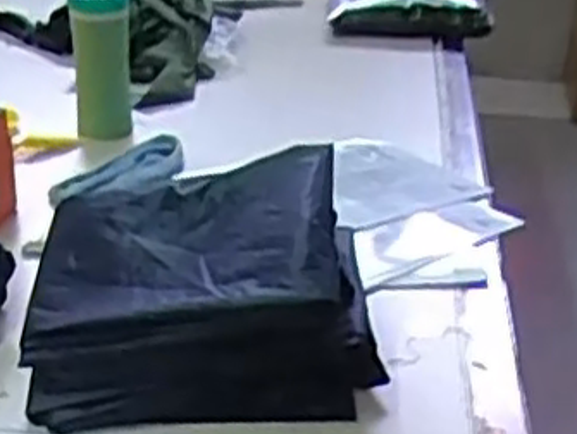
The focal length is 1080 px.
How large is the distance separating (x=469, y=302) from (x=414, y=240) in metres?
0.148

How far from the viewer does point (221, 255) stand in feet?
2.936

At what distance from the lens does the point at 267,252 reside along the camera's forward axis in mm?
871

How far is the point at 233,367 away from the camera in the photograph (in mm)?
849

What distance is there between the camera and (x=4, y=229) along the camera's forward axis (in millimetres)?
1190

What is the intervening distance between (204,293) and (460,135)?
36.77 inches

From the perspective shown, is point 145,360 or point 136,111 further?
point 136,111

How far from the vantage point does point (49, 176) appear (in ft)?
4.342

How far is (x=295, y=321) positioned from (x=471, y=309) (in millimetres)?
334

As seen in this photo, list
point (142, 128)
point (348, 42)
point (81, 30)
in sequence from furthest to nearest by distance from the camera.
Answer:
point (348, 42) → point (142, 128) → point (81, 30)

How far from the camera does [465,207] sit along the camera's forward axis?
1388 millimetres

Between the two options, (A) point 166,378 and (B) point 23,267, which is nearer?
(A) point 166,378

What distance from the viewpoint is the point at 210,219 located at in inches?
36.61

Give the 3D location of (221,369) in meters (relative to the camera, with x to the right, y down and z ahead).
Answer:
(-0.053, 0.120, 0.849)

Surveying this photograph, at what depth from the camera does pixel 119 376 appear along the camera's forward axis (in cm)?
85.3

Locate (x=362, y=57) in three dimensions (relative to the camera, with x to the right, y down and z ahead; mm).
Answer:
(122, -264, 1848)

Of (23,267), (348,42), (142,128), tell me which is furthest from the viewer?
(348,42)

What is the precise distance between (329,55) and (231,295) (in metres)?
1.057

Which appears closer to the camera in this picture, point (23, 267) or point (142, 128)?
point (23, 267)

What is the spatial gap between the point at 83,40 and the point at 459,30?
89.9 cm

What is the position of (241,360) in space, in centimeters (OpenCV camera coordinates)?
(-3.6, 11.3, 84.8)

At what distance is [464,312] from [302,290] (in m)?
0.325

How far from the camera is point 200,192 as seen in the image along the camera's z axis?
95.8cm
